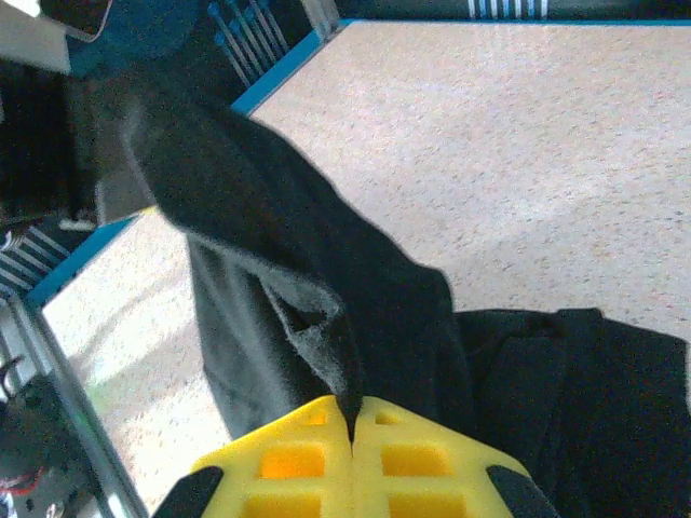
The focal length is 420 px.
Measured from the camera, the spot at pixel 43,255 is 64.1 cm away.
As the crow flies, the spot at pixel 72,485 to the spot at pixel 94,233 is 41.3 cm.
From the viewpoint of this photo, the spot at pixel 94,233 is 67.5 cm away.
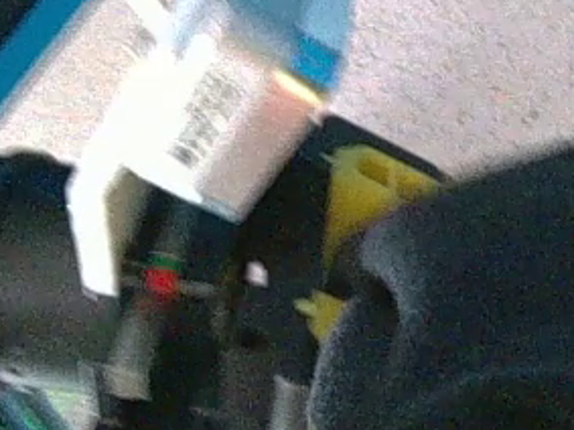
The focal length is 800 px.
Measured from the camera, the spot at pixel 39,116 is 63.5 cm away.
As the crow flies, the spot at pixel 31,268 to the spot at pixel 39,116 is 47.9 cm.
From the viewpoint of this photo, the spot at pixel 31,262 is 18.5 cm away.
